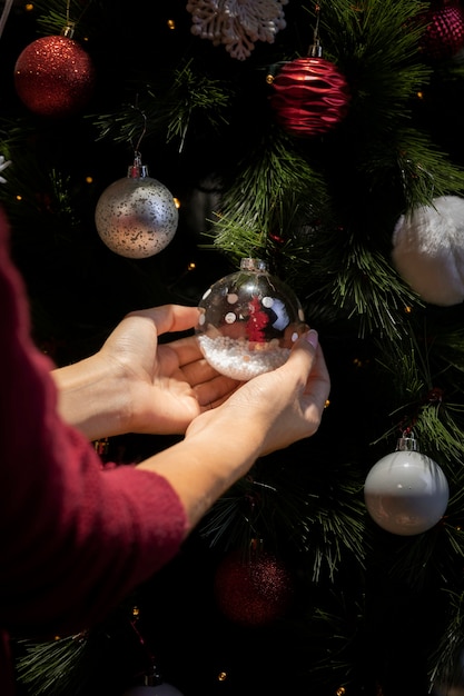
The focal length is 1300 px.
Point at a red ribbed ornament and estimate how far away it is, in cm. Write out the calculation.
Position in the image: (309, 97)
Opposite edges: (288, 131), (329, 62)
Size in the image = sqrt((329 - 288)^2 + (131 - 62)^2) = 80 px
Actual size: about 7.8 cm
Depth = focal length * actual size / size in the image = 1300 * 7.8 / 80 = 126.8 cm
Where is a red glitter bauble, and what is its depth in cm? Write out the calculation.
Position in the image: (53, 77)
Opposite edges: (39, 39), (69, 115)
Size in the image = sqrt((69 - 39)^2 + (115 - 39)^2) = 82 px
Actual size: about 7.9 cm
Depth = focal length * actual size / size in the image = 1300 * 7.9 / 82 = 125.2 cm
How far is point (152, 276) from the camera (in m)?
1.371
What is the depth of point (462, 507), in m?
1.334
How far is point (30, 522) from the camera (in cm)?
86.5
